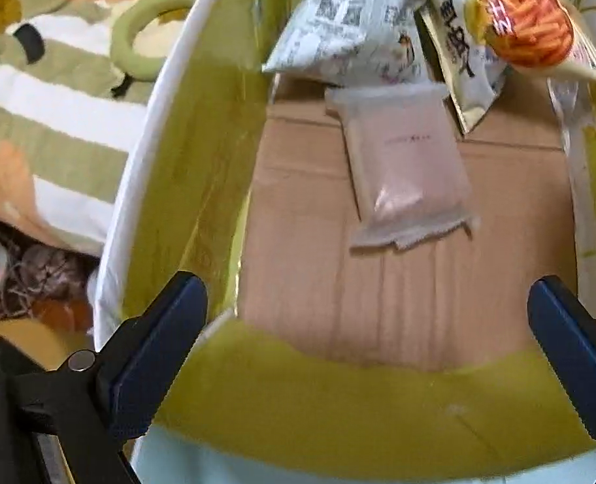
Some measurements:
What is the depth value of the orange snack bag at pixel (538,26) (m)?
0.192 metres
What is the depth value of the pale pink packet at pixel (410,170) (m)?
0.227 metres
What is the depth value of the cardboard box at pixel (186,184) (m)?
0.176 metres
What is the depth value of the grey-white bag at pixel (348,21) (m)?
0.221 metres
What is the depth value of point (104,148) (m)?
0.526 metres
